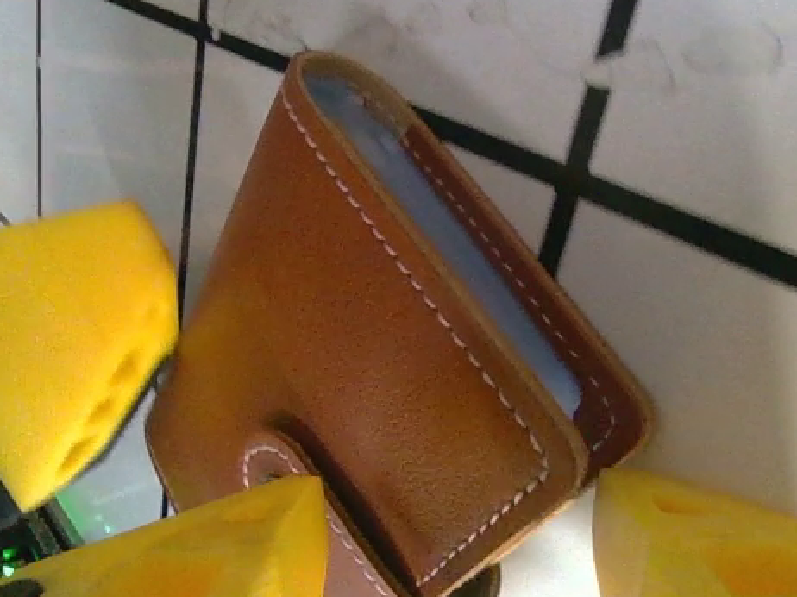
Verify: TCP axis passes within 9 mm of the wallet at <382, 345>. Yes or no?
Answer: no
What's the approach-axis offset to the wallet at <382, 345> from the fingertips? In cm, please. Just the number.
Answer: 0.9
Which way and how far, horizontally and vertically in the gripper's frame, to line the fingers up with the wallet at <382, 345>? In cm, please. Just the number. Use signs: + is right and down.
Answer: (-1.0, -2.0)
